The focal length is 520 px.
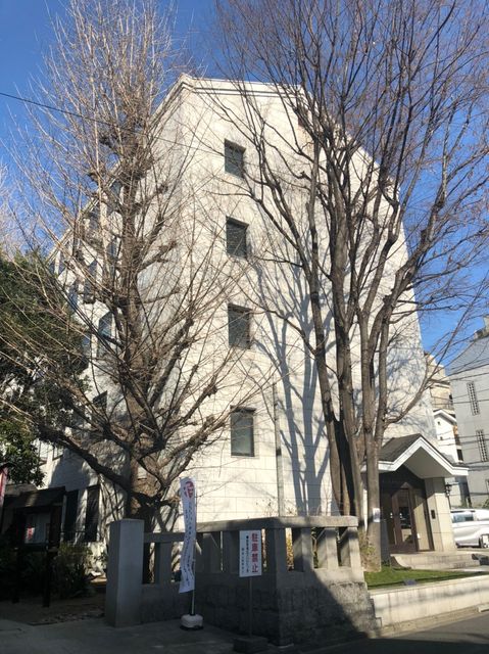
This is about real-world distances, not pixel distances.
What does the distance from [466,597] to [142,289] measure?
975cm

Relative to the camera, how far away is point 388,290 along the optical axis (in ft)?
71.6

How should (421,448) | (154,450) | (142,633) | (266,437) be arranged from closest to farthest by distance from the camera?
1. (142,633)
2. (154,450)
3. (266,437)
4. (421,448)

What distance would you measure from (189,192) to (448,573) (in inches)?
440

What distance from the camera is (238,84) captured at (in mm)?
14273

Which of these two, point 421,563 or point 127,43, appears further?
point 421,563

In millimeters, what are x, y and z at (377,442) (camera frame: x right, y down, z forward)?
(3313, 2892, 12898)

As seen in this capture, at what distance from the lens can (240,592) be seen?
26.7ft

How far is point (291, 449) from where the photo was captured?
15625 millimetres

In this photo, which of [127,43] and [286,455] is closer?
[127,43]

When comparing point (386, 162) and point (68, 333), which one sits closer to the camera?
point (68, 333)

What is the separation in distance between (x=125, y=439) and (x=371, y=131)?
31.2ft

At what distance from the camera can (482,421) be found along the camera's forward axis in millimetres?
44906

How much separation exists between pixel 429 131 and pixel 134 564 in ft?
38.3

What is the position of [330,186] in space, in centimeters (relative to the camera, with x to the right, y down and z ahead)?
(222, -363, 1337)

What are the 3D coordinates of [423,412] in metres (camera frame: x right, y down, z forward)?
(7.42, 3.54, 21.45)

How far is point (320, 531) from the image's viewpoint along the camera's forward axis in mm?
8914

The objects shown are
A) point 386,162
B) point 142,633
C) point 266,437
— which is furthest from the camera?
point 266,437

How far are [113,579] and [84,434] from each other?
29.8 ft

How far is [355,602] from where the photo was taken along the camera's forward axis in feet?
27.9

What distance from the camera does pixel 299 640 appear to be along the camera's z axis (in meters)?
7.47

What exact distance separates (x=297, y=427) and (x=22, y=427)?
809 cm

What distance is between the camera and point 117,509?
15820 millimetres
